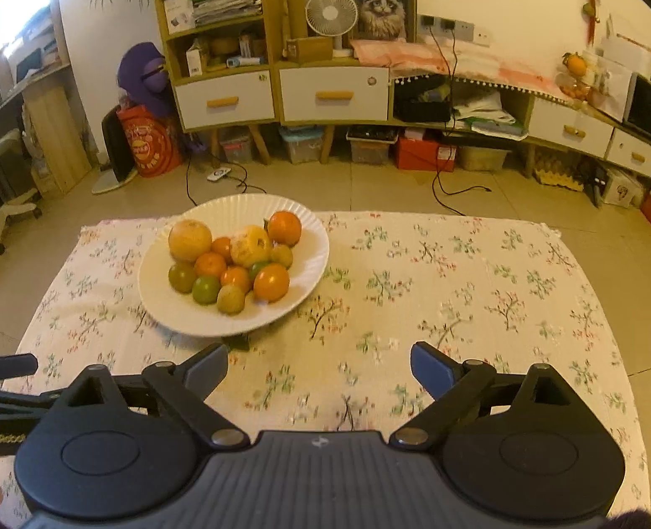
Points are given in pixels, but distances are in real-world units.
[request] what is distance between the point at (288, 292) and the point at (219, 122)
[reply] 38.9 inches
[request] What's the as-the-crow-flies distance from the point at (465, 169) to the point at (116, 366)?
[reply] 49.8 inches
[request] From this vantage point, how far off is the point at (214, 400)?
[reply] 9.8 inches
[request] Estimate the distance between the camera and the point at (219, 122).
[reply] 40.5 inches
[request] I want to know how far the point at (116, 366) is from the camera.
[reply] 10.4 inches
